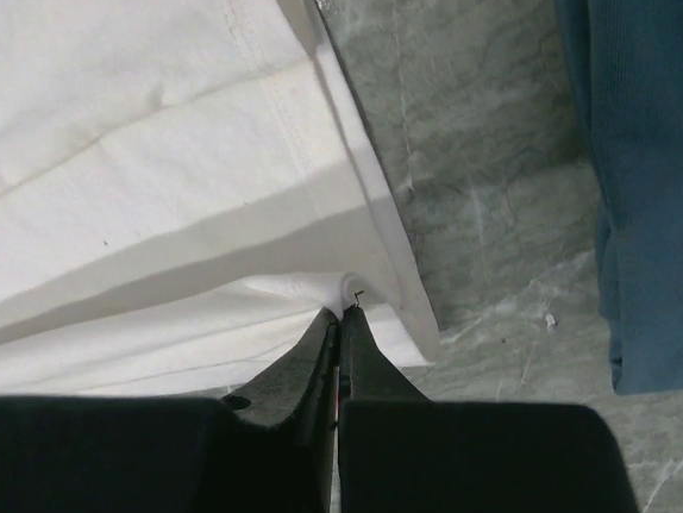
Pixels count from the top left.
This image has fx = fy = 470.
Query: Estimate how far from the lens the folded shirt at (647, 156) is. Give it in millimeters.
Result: Approximately 126 mm.
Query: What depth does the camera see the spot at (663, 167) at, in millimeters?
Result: Approximately 127 mm.
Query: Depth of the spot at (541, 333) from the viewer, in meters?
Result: Approximately 0.19 m.
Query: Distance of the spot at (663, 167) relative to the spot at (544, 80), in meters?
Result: Approximately 0.04 m.
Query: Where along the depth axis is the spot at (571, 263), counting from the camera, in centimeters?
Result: Approximately 17 cm.
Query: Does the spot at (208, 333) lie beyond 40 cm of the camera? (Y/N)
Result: N.
